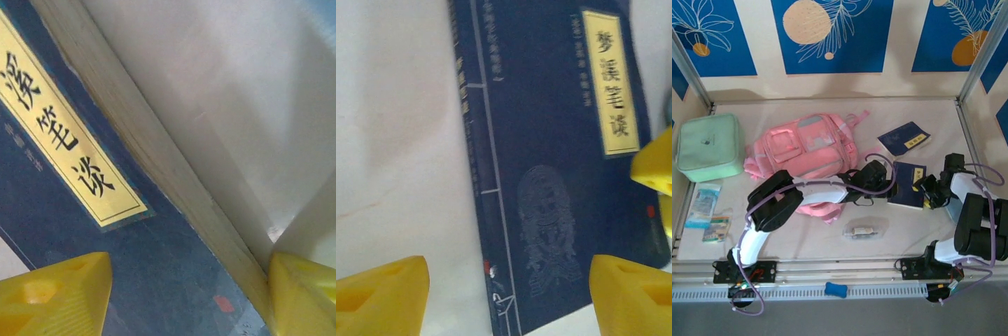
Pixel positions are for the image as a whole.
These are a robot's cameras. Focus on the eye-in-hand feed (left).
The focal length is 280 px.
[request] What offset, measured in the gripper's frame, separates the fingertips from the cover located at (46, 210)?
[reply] 6.1 cm left, then 0.3 cm up, then 2.7 cm forward
